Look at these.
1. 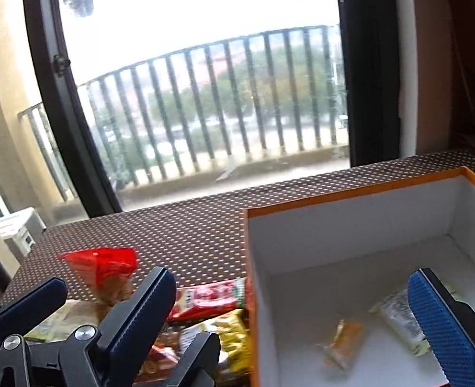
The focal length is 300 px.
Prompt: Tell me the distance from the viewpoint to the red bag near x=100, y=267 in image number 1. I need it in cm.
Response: 31.7 centimetres

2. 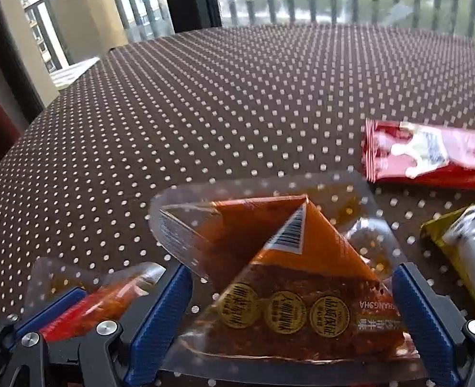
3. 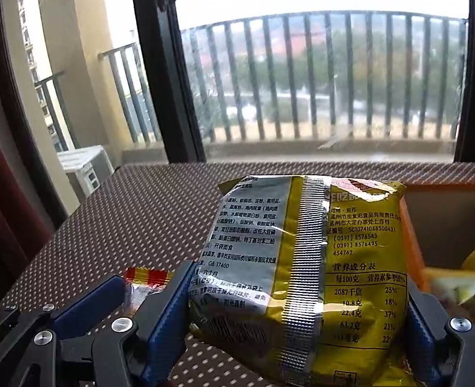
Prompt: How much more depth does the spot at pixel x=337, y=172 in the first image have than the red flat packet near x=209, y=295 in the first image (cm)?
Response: 21.3 centimetres

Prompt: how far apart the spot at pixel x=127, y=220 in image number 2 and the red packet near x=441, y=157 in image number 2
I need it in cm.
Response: 20.8 centimetres

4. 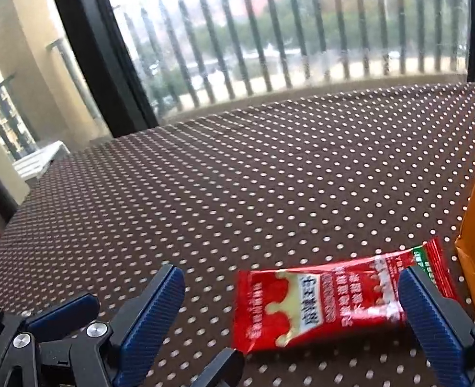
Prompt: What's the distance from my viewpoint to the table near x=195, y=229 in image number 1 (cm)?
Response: 52.9 centimetres

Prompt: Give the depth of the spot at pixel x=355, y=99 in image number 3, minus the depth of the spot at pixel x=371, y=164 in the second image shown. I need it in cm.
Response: 50.2 centimetres

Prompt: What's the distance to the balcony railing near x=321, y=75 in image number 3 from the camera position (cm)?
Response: 66.1 centimetres

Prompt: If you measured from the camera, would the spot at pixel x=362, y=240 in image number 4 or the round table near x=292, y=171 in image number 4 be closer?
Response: The spot at pixel x=362, y=240 in image number 4

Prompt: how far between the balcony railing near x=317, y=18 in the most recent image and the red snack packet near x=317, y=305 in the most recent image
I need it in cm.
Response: 51.9 centimetres

